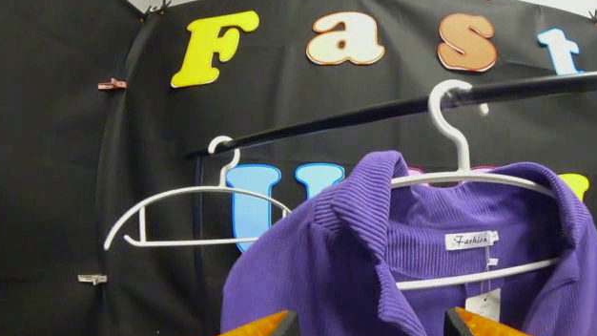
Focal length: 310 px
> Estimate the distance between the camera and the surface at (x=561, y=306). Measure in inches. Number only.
7.0
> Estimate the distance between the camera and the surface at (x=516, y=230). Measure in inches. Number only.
8.8
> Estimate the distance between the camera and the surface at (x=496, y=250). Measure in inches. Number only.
8.7
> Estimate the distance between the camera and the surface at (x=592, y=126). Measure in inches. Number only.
25.2
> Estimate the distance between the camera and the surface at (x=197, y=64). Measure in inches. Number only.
35.8
